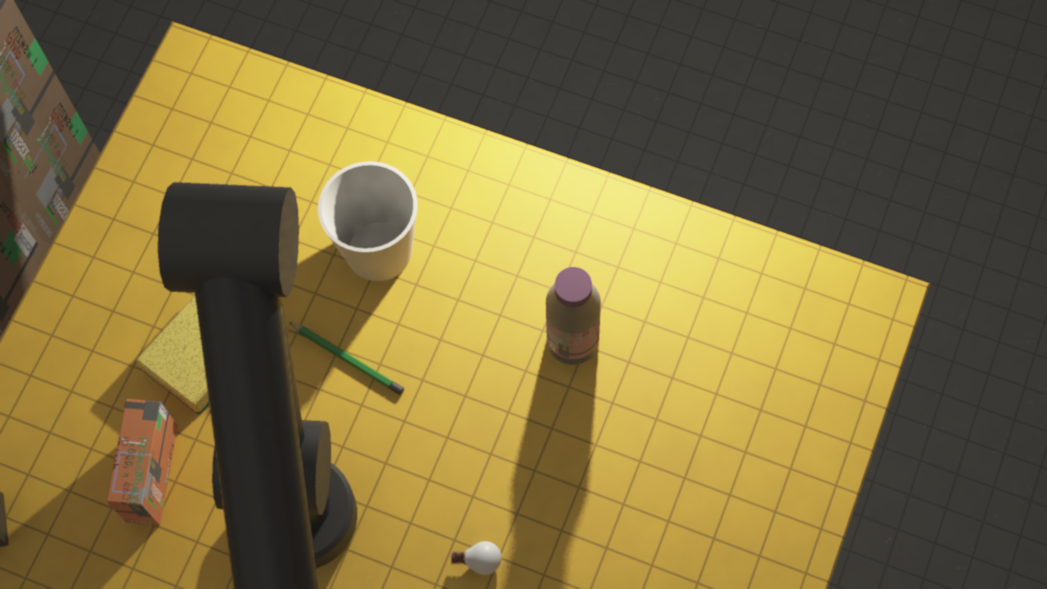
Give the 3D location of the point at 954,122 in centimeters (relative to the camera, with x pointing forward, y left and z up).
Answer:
(229.6, -57.8, 23.0)

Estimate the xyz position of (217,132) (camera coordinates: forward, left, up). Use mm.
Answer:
(1561, 278, 148)

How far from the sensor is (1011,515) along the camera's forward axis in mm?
2094

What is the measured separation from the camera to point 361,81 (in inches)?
92.19

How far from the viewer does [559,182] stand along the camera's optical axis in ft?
5.03

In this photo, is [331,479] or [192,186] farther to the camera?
[331,479]

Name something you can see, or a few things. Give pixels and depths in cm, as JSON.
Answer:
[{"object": "pencil", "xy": [348, 358], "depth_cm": 146.8}, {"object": "bottle", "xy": [572, 316], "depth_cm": 137.7}]

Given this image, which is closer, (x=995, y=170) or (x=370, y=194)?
(x=370, y=194)

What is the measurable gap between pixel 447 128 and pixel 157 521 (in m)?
0.43

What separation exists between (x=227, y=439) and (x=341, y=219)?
0.42 m

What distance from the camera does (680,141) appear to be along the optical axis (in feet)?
7.53

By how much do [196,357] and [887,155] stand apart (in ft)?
3.78

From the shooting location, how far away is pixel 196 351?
4.761 feet

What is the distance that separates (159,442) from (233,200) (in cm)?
39.2

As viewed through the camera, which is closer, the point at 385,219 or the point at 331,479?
the point at 331,479

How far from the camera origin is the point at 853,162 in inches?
89.66

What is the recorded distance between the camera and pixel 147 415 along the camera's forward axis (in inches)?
54.76

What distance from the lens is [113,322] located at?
149.4cm
